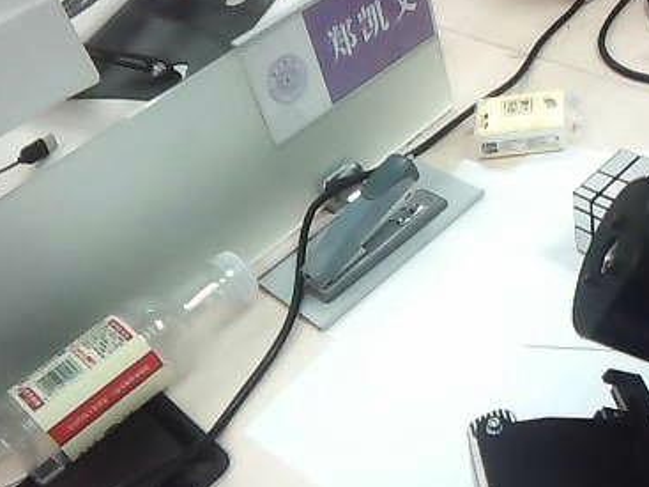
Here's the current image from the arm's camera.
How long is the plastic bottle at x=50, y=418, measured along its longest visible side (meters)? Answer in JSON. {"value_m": 0.198}
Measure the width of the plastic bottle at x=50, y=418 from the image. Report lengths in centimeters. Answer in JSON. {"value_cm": 6.2}
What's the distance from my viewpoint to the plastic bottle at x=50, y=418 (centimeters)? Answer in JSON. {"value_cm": 52.0}
